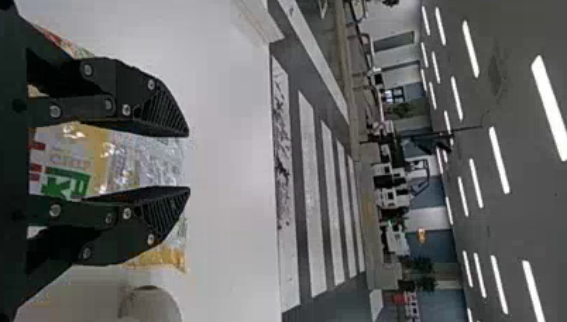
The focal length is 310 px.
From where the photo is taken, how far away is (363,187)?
706.7cm

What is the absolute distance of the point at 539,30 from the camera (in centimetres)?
355.0

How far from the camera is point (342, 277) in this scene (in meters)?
4.181

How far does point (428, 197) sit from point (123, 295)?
48.362 feet

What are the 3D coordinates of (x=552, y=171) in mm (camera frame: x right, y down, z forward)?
(3299, 130, 3710)

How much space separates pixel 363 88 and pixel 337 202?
3799 millimetres

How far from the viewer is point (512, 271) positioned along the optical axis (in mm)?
5851

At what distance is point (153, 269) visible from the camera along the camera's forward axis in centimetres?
32.9

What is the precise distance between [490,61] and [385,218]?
5.487 meters

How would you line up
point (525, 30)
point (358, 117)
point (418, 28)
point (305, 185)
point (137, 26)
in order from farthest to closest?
1. point (418, 28)
2. point (358, 117)
3. point (525, 30)
4. point (305, 185)
5. point (137, 26)

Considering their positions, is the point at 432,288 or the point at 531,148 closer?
the point at 531,148

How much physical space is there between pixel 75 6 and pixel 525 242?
6.402 meters

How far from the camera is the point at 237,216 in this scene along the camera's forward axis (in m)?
0.507

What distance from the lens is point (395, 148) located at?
9800 millimetres

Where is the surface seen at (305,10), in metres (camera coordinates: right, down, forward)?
(0.327, -2.261, 4.575)

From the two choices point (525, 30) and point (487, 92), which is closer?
point (525, 30)

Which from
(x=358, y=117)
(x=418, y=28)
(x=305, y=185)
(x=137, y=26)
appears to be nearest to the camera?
(x=137, y=26)

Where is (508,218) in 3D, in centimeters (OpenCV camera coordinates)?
(417.9, 106.3, 562.2)

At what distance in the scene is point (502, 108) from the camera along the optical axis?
16.586ft

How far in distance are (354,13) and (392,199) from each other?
18.092ft

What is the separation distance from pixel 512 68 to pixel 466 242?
7628 millimetres

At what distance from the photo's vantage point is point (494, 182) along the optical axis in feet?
20.163
